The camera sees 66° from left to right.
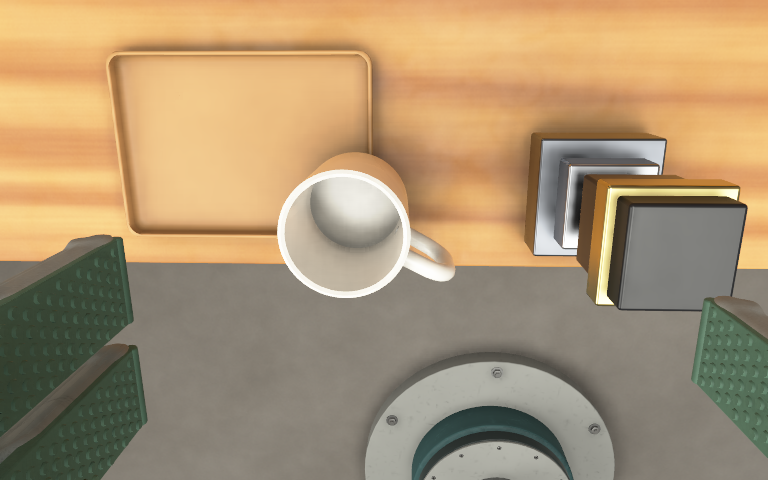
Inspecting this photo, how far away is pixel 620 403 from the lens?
1319mm

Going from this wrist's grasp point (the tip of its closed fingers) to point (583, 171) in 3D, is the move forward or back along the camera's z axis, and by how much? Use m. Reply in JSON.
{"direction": "forward", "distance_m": 0.186}

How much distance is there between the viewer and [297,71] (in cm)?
40.5

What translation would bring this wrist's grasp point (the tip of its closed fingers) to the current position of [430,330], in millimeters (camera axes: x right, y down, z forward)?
(93, 169, 1114)

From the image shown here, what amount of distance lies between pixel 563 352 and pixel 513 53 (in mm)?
1012

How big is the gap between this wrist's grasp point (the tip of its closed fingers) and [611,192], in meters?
0.153

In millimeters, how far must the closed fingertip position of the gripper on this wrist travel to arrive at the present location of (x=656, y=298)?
156

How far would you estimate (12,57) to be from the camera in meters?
0.413

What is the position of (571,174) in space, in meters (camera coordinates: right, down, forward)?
(0.114, -0.040, 0.360)

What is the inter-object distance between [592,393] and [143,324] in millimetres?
1012

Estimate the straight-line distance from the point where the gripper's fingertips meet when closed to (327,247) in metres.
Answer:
0.236

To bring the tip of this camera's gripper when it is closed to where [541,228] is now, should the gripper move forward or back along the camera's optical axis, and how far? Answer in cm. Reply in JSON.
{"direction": "forward", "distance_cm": 22.2}

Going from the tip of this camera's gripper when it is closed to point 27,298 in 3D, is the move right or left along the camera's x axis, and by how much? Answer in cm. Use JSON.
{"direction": "left", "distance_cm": 8.5}

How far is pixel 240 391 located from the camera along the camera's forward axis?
135.2 centimetres

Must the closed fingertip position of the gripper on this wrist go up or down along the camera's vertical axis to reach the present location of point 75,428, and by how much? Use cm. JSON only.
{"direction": "down", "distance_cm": 1.8}

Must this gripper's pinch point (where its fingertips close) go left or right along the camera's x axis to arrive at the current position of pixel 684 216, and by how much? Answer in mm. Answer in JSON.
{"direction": "right", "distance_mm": 126}

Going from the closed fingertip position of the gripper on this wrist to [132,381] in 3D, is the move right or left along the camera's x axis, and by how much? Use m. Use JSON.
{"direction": "left", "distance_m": 0.083}

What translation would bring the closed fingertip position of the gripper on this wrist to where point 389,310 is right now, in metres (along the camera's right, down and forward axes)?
(0.004, 0.125, 1.105)

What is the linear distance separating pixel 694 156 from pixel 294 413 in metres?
1.136

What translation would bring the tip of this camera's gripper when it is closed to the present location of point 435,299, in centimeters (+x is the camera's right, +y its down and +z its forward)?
(10.2, 10.0, 109.3)
